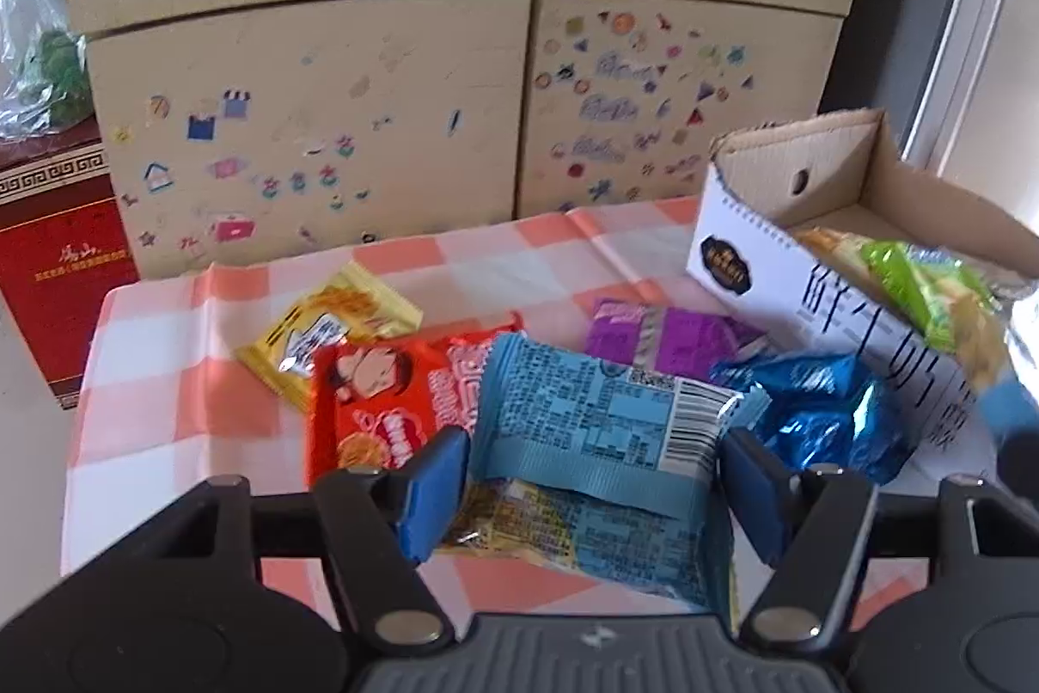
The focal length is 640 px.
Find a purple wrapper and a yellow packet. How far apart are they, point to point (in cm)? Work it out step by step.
Purple wrapper: pixel (675, 334), depth: about 29.0 cm
Yellow packet: pixel (331, 326), depth: about 29.2 cm
Gap across the image: about 16.4 cm
Depth gap = 29.2 - 29.0 = 0.2 cm
Distance = sqrt(gap across the image^2 + depth gap^2) = sqrt(16.4^2 + 0.2^2) = 16.4 cm
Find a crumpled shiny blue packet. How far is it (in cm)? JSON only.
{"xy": [821, 407], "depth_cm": 24.1}
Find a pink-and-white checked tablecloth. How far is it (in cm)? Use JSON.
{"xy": [520, 253], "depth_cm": 40.0}
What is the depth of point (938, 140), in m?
0.47
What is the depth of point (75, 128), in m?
0.42
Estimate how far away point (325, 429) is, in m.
0.24
